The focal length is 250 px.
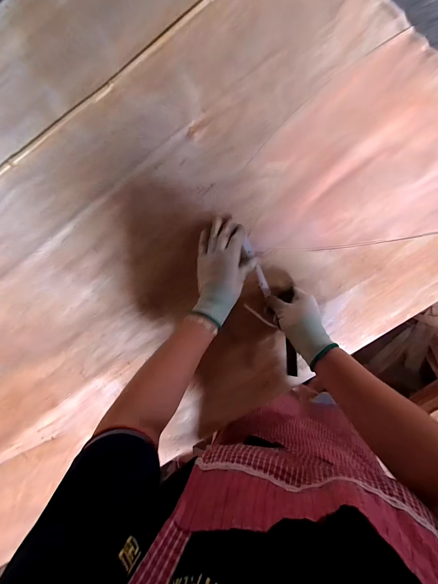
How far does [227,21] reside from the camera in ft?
1.606

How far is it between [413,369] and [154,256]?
1387 millimetres

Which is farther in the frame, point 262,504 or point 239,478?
point 239,478

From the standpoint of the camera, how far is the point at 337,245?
0.475m

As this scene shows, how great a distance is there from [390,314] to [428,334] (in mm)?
1037

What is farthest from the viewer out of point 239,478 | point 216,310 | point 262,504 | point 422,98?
point 422,98

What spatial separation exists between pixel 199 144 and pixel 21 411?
2.187ft

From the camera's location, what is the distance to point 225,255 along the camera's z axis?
0.436 meters

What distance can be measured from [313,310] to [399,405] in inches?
6.37

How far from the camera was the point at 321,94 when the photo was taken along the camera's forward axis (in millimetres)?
480

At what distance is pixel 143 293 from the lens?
0.491 m

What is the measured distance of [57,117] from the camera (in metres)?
0.498

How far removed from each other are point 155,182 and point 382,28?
0.495m

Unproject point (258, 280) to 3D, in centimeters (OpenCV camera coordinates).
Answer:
(7.3, -2.1, 47.3)

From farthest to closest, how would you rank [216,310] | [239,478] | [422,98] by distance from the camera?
1. [422,98]
2. [216,310]
3. [239,478]

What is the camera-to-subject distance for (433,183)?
1.542 feet

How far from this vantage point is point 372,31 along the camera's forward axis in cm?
48.5

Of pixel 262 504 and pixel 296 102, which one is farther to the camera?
pixel 296 102

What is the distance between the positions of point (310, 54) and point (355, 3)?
0.117 metres

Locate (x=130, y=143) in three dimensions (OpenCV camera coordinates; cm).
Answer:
(-16.8, -28.3, 49.1)

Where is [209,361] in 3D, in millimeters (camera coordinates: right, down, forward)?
(-19, 138, 492)

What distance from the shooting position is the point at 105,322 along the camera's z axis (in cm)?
50.2
